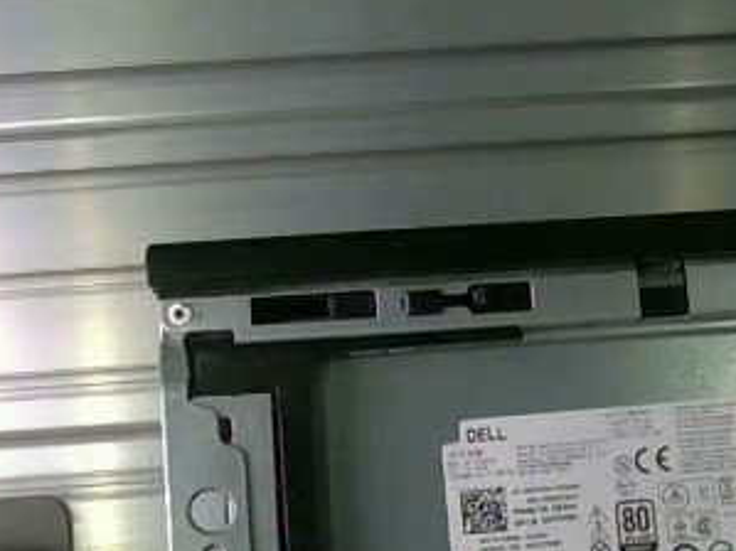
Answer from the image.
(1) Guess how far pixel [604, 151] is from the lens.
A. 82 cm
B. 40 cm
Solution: B. 40 cm
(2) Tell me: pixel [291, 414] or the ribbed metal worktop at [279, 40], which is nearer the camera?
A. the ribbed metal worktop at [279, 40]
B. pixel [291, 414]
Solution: B. pixel [291, 414]
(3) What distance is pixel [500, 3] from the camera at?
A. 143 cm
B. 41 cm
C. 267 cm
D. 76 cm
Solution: B. 41 cm
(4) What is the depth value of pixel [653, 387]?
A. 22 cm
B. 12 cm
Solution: A. 22 cm
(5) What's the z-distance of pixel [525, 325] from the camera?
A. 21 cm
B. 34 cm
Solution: A. 21 cm
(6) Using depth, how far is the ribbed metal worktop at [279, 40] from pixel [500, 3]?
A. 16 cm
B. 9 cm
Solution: B. 9 cm
